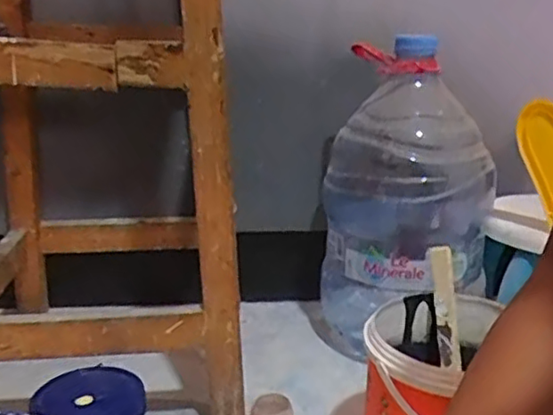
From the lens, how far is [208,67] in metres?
0.634

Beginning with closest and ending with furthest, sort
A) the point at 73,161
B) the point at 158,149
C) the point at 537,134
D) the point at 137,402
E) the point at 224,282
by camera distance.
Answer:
the point at 137,402
the point at 224,282
the point at 537,134
the point at 73,161
the point at 158,149

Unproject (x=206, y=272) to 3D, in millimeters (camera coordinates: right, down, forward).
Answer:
(-78, 73, 705)

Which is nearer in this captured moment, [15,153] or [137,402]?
[137,402]

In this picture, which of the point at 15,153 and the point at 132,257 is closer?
the point at 15,153

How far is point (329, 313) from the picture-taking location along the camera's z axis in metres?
1.019

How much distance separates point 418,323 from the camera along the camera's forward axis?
28.84 inches

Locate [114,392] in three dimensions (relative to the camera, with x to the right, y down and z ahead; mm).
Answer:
(-161, 184, 633)

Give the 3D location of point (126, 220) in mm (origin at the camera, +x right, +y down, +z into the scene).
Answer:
(-243, 21, 1026)

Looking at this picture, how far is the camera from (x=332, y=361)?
93.4 cm

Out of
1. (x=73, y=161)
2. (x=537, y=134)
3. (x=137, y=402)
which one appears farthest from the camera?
(x=73, y=161)

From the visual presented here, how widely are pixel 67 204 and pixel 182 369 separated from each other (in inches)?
13.19

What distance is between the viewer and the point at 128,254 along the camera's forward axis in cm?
105.3

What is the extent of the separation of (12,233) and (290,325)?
1.485 feet

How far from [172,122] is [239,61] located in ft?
0.694

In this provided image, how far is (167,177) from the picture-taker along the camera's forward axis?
3.348ft

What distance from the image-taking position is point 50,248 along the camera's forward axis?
40.04 inches

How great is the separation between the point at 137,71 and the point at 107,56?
0.036 m

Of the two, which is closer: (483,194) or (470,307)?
(470,307)

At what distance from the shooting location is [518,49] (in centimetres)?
94.4

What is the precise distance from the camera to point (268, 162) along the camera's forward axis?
99.2cm

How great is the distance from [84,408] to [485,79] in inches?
27.55

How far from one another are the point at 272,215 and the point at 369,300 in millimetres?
214
